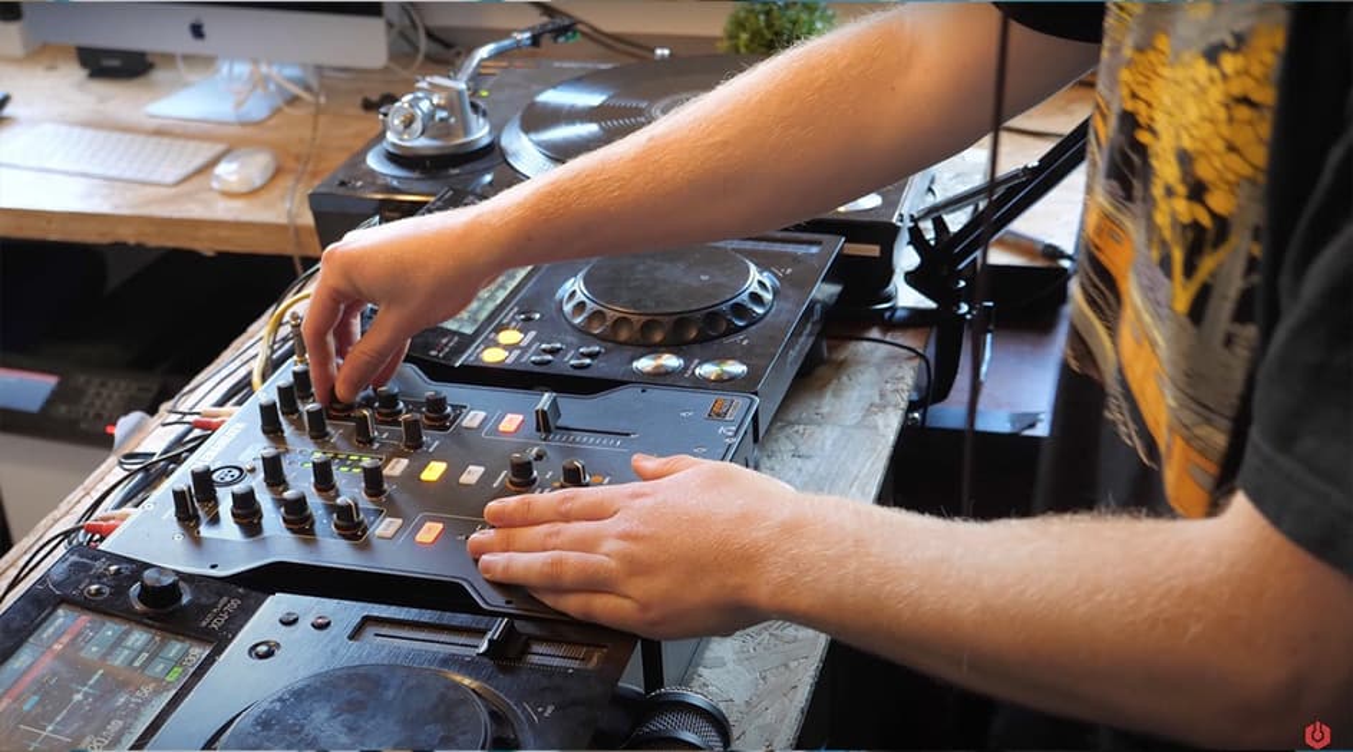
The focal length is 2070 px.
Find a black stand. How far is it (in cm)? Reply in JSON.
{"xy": [964, 254], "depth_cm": 158.2}
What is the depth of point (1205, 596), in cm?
104.1
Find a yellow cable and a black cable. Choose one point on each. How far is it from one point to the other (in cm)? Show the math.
Yellow cable: pixel (269, 339), depth: about 148.2 cm
Black cable: pixel (982, 280), depth: about 119.9 cm
Offset in the image plane: about 46.9 cm
Depth offset = 148.2 - 119.9 = 28.3 cm
Total distance = sqrt(offset in the image plane^2 + depth offset^2) = sqrt(46.9^2 + 28.3^2) = 54.8 cm
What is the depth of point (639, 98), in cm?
175.9
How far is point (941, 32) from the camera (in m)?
1.361
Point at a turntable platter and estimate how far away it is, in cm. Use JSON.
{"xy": [609, 106], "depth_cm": 174.3}
